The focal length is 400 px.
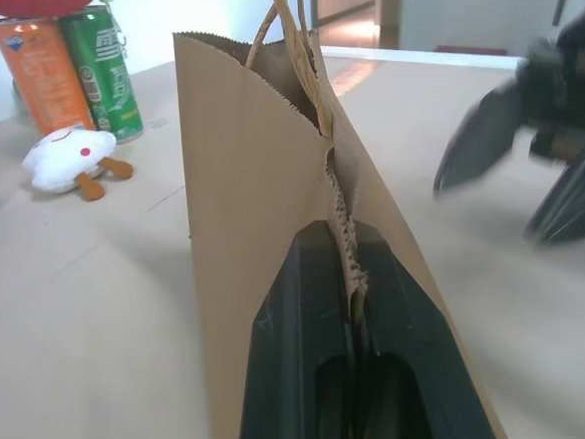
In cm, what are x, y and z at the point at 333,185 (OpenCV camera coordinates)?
(0.9, -0.7, 8.5)

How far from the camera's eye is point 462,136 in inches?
6.58

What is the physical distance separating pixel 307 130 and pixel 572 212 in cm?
8.0

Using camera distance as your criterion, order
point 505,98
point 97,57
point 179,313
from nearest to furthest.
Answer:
point 505,98
point 179,313
point 97,57

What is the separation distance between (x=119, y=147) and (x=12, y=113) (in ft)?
0.813

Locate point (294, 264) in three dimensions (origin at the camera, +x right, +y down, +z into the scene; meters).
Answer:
(0.000, 0.008, 0.071)

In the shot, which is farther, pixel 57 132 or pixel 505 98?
pixel 57 132

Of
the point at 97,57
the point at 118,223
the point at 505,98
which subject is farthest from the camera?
the point at 97,57

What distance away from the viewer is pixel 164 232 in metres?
0.314

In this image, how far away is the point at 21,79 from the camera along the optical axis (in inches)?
15.51

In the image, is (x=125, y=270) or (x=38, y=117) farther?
(x=38, y=117)

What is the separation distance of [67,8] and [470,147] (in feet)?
1.349

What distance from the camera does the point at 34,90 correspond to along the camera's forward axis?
1.309 feet

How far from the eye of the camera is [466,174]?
164mm

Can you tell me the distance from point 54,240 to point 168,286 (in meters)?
0.126

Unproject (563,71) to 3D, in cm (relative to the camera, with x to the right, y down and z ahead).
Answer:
(11.1, -6.1, 15.8)

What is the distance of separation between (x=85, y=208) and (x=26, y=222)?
48 millimetres

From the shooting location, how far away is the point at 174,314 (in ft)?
0.789

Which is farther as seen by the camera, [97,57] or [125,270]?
[97,57]

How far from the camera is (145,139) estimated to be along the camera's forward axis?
1.561ft

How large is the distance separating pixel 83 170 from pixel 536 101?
37.1 centimetres

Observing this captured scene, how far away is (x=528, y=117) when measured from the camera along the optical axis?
174 mm

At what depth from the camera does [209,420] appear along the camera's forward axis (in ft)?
0.604
